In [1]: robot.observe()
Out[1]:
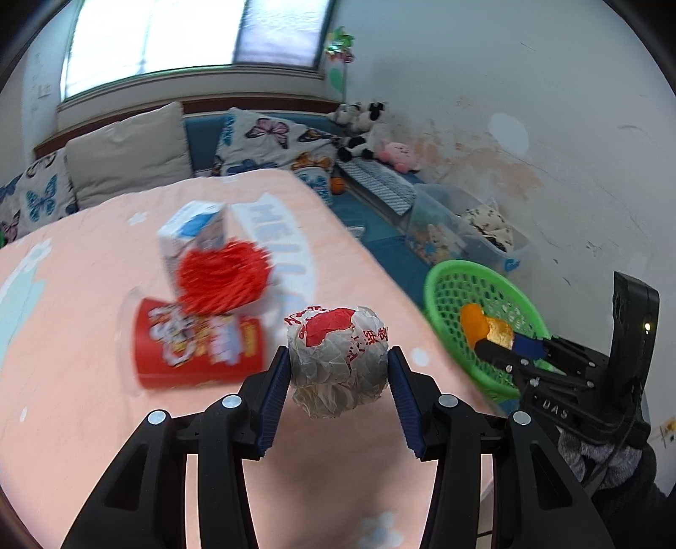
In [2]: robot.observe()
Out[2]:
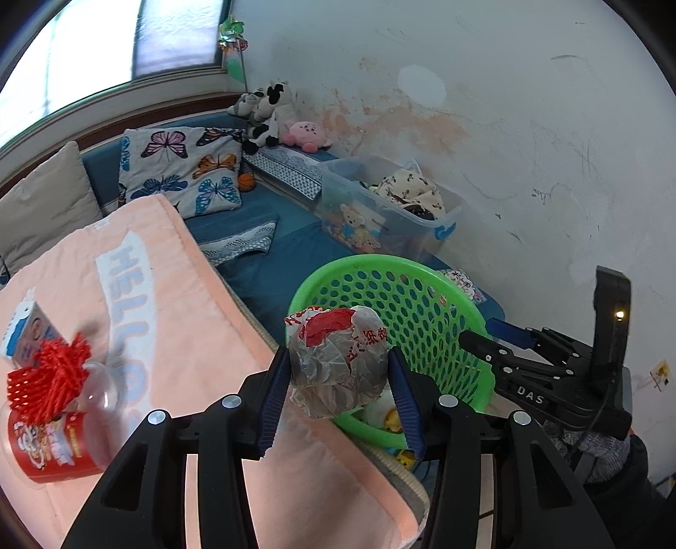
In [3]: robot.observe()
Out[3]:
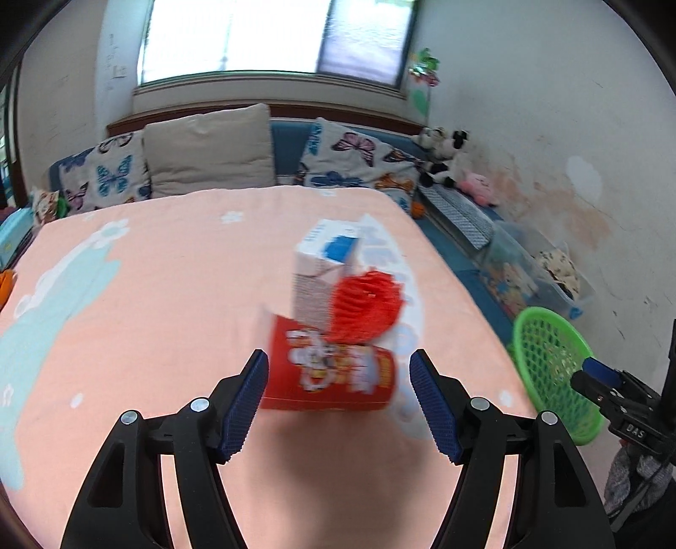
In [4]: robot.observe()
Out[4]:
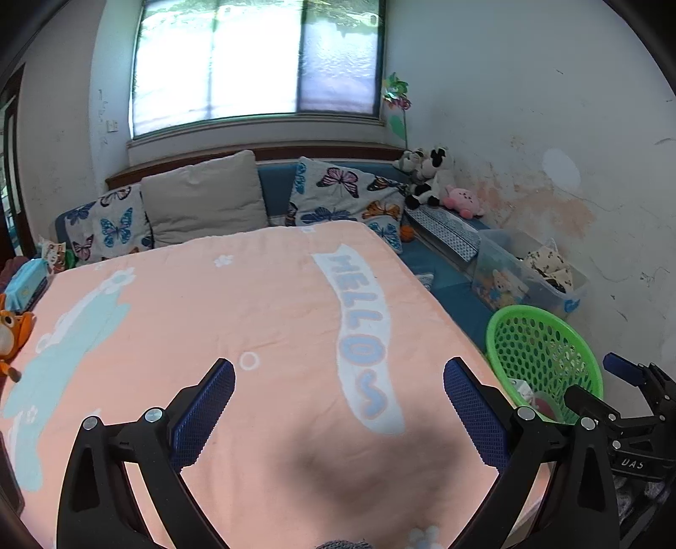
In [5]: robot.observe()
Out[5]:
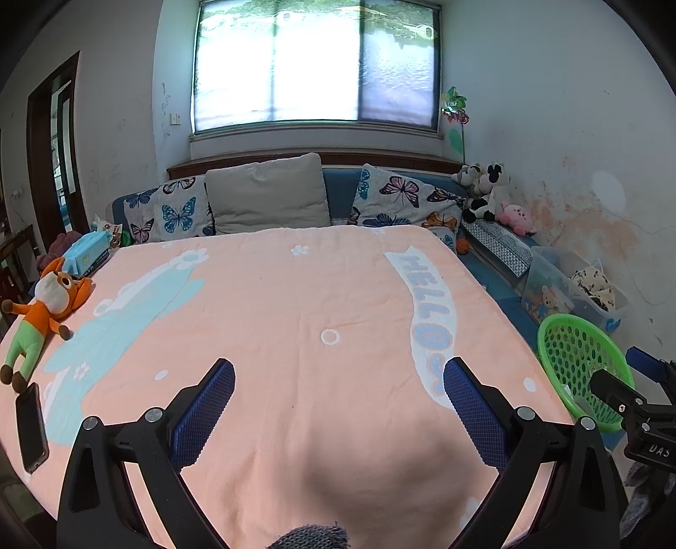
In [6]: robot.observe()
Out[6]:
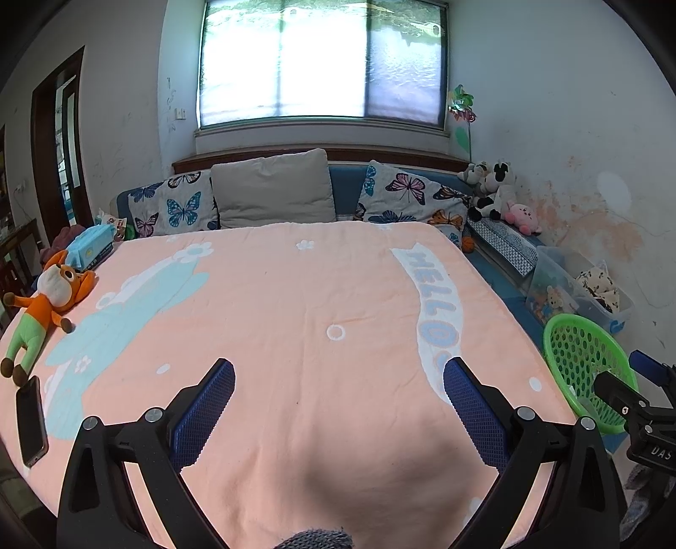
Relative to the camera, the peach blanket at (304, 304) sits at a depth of 15.2 inches.
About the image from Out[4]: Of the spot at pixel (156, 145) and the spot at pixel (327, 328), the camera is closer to the spot at pixel (327, 328).
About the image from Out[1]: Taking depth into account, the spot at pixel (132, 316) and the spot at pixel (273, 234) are 10.6 inches apart.
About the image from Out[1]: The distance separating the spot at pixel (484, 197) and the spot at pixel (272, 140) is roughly 38.0 inches.
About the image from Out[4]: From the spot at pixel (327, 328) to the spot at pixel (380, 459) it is 7.6 inches.
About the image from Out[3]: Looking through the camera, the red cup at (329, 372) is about 7.0 inches away.
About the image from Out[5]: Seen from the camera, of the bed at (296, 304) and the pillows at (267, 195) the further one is the pillows.
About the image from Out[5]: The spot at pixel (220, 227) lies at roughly 48.1 inches from the camera.
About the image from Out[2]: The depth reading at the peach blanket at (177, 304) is 10.6 inches.
